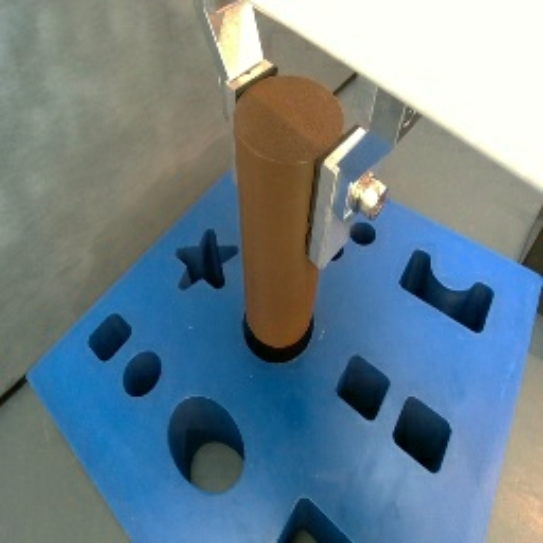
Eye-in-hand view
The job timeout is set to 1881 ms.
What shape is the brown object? The brown object is a cylinder.
Which of the star located at (204, 259) and the point at (255, 240) is at the greater distance from the camera? The star located at (204, 259).
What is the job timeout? 1881 ms
Now find how far the point at (401, 406) is from the board located at (499, 372). 5.7 cm.
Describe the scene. A gripper with metal fingers holds a brown cylinder at a round hole in a blue board. The board has other cutouts in various shapes, including a star, and it rests on a grey surface.
